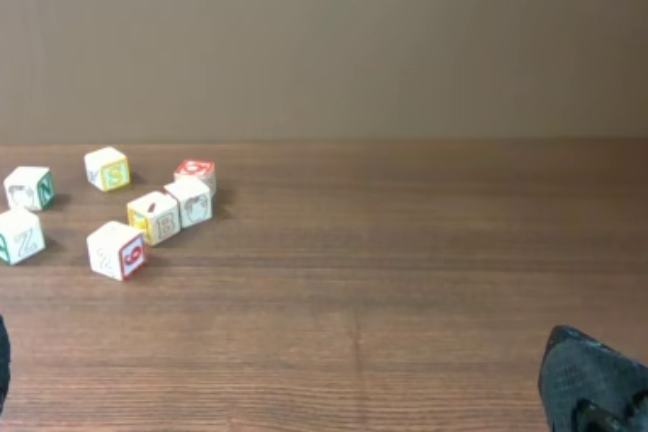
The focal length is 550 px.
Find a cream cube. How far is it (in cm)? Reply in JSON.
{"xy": [14, 228], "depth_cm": 42.6}
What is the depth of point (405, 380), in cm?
32.5
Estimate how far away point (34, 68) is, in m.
0.602
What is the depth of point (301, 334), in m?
0.359
